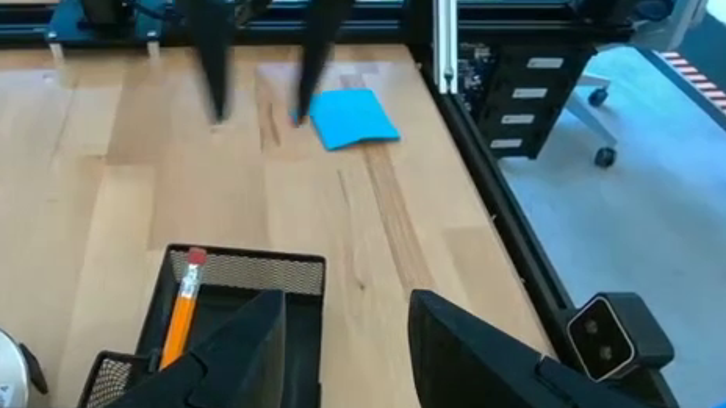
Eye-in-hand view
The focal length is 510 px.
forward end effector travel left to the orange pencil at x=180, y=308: 88 millimetres
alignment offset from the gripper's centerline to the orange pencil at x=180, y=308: left: 55 millimetres, down: 48 millimetres
